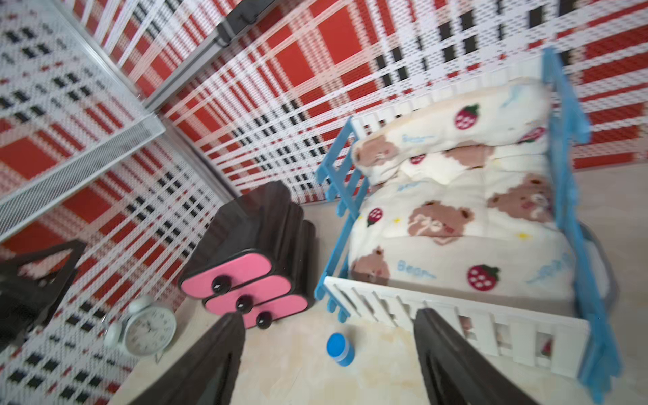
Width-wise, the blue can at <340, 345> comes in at 46mm.
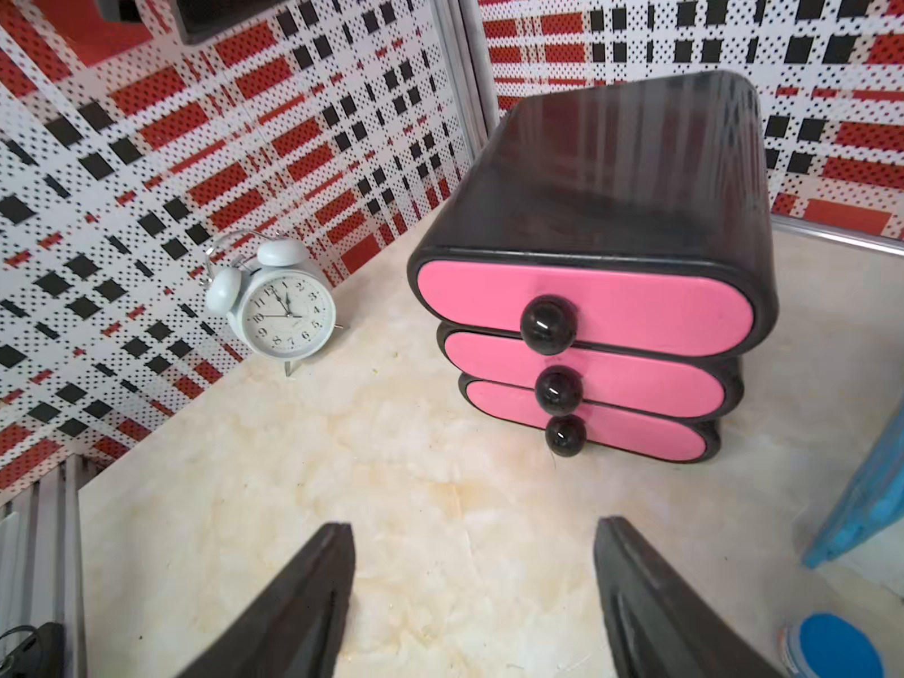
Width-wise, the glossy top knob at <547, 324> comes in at 29mm.
